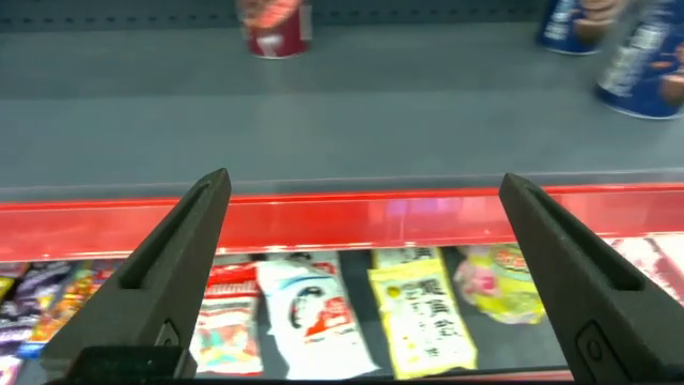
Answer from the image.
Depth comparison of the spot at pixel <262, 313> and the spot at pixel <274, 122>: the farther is the spot at pixel <262, 313>.
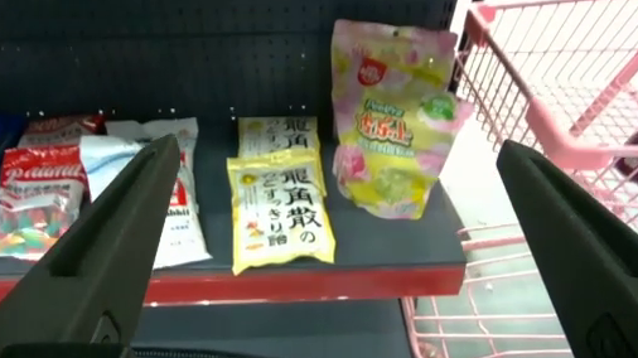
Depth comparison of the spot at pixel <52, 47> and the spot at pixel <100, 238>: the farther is the spot at pixel <52, 47>.
